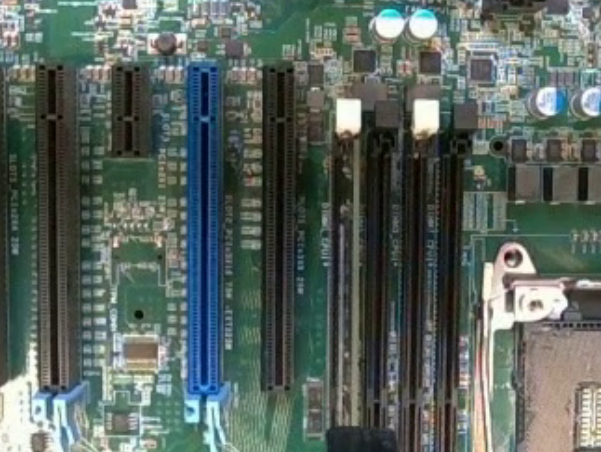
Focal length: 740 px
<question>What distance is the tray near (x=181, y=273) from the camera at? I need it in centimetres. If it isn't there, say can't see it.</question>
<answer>can't see it</answer>
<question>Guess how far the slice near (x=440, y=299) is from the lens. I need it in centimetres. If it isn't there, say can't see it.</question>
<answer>can't see it</answer>
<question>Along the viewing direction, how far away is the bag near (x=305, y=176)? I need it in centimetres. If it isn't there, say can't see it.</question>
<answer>can't see it</answer>
